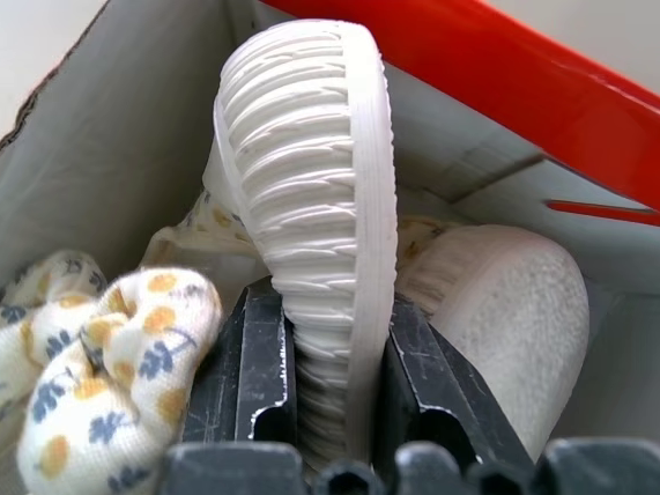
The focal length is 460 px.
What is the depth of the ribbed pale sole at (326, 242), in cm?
6.8
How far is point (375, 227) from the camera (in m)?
0.062
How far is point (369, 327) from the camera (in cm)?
6.5
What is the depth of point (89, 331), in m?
0.072
